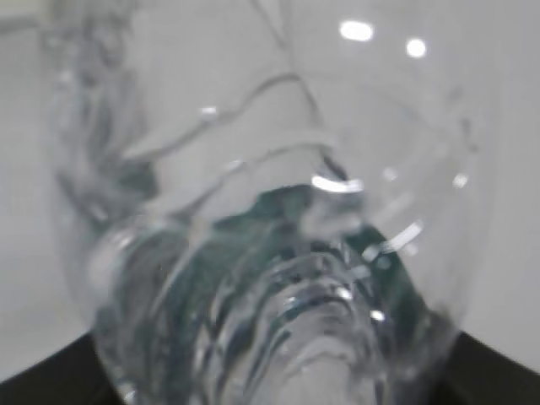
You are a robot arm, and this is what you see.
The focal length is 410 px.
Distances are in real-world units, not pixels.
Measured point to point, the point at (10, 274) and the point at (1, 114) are 4 inches apart.
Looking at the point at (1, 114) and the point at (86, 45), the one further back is the point at (86, 45).
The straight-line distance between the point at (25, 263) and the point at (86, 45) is 6 inches.
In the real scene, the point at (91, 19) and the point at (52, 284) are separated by 7 inches, point to point.
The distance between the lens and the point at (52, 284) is 10 inches.
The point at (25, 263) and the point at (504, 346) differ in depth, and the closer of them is the point at (25, 263).
